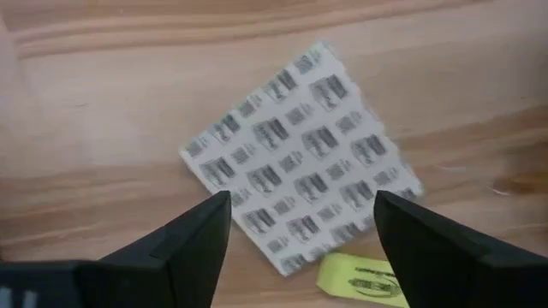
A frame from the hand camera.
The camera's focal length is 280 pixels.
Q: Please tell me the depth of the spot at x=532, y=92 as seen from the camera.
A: 113 millimeters
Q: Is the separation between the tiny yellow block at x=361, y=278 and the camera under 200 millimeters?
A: yes
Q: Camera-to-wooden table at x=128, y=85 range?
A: 120 millimeters
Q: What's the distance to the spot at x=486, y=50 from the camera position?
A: 109 millimeters
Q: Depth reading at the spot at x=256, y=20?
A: 110 millimeters
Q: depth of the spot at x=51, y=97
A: 123 millimeters
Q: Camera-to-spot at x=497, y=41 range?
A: 108 millimeters
